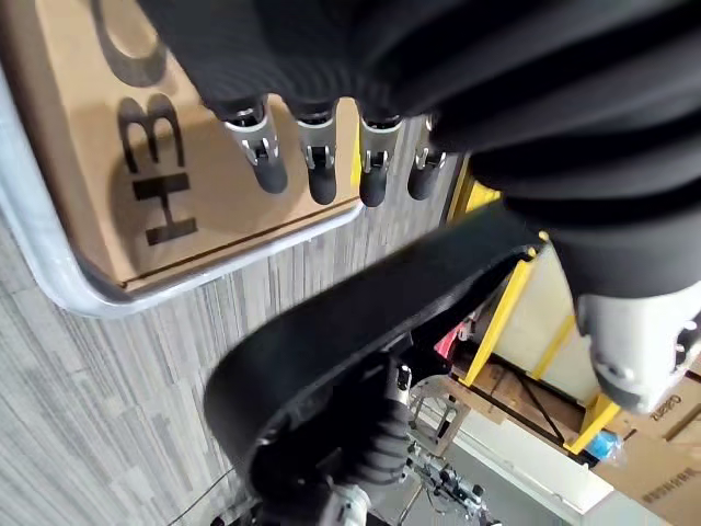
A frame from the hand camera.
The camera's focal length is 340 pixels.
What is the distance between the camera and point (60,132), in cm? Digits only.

20.2

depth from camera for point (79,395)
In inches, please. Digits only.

31.8

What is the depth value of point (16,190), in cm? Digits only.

21.2

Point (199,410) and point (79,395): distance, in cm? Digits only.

41.2

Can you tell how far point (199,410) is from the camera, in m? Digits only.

1.164

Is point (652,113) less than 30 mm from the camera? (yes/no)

no

